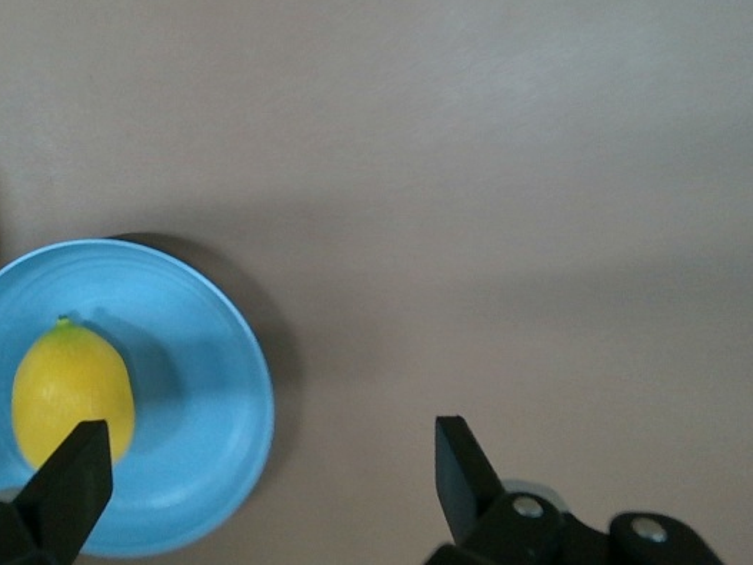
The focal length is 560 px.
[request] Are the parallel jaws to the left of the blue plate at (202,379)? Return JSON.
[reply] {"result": false}
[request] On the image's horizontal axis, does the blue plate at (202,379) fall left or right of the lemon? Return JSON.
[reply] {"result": "right"}
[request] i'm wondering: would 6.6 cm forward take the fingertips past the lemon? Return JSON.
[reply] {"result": false}
